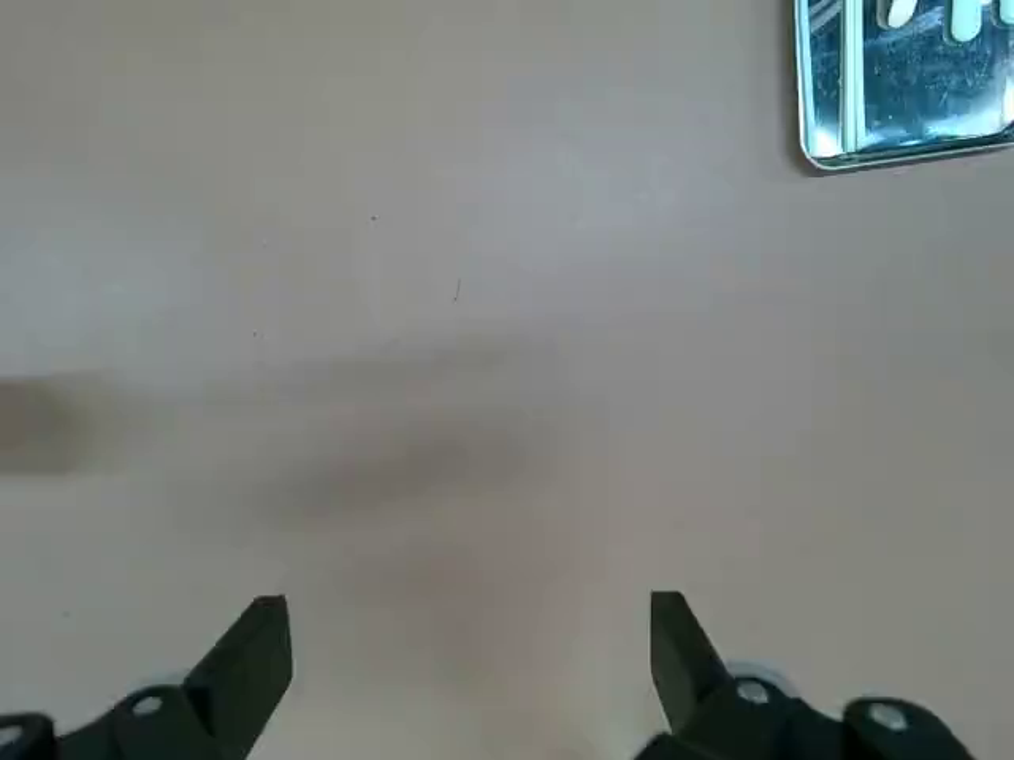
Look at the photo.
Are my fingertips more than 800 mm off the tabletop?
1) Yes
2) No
2
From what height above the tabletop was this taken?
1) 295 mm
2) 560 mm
2
